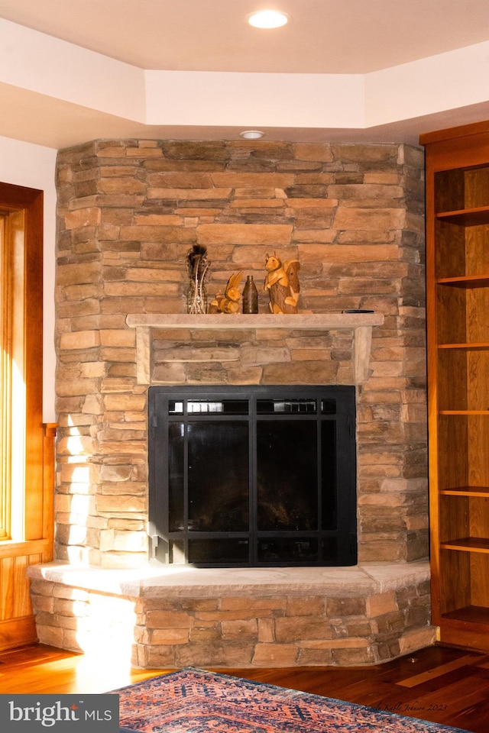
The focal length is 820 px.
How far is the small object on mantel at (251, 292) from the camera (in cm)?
421.1
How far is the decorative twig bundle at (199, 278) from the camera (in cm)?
422.3
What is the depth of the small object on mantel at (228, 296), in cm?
420.3
